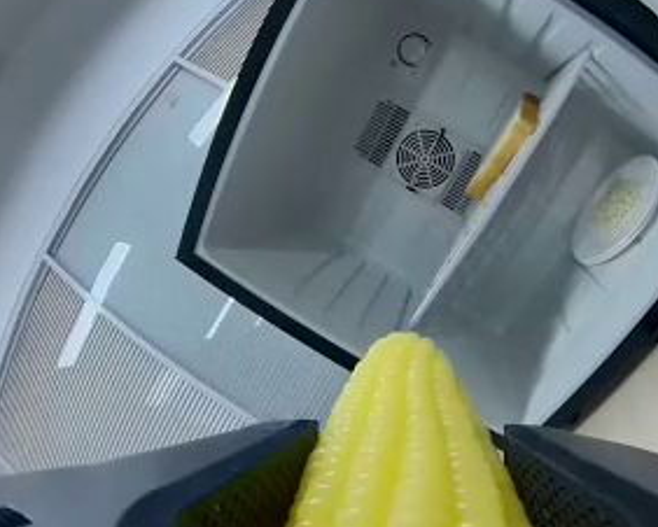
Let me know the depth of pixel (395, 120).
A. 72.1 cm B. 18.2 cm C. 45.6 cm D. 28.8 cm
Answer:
C
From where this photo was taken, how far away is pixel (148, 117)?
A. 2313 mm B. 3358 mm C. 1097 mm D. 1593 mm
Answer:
D
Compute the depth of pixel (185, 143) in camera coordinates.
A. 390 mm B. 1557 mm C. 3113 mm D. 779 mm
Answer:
B
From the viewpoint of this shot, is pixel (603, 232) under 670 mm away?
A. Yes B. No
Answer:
A
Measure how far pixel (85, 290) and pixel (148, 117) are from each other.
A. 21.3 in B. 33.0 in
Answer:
B
